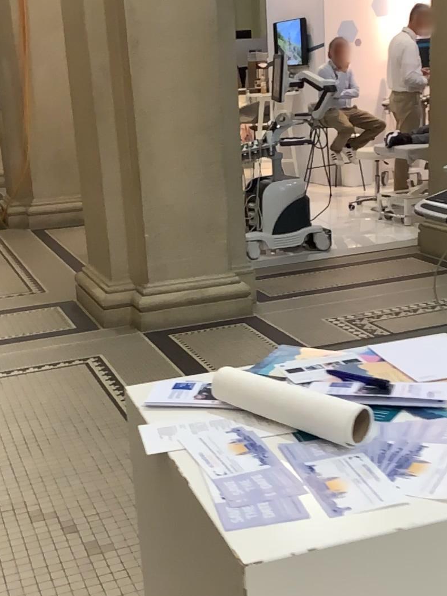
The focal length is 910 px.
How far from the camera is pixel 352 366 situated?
144cm

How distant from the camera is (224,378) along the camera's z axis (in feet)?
4.39

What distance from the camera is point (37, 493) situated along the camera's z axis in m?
3.34

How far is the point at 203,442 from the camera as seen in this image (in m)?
1.24

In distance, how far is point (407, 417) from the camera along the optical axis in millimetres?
1260

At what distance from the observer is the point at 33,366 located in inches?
188

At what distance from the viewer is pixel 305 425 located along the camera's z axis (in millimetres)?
1215

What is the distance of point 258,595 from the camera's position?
93cm

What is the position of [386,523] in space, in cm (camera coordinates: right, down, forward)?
(18, 25, 98)

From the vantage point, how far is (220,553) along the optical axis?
3.18 ft
